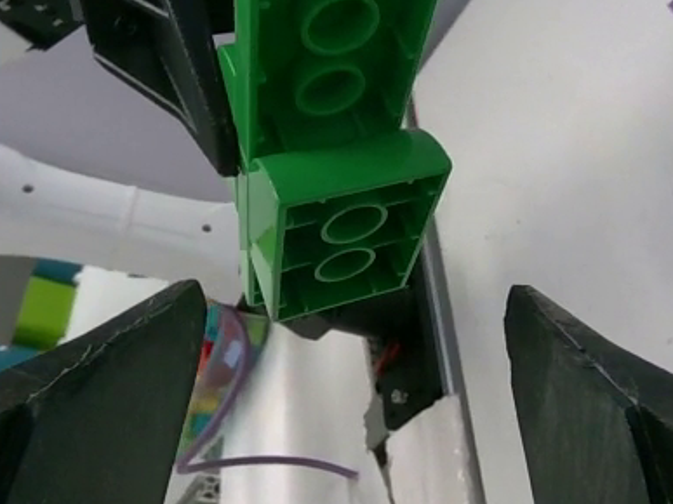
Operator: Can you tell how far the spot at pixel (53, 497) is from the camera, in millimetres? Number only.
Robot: 85
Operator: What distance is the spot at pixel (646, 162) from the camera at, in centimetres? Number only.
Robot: 37.6
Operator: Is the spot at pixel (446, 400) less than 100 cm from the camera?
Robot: Yes.
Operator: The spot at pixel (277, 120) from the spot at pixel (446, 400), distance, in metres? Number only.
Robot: 0.400
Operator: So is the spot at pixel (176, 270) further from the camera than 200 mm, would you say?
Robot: Yes.
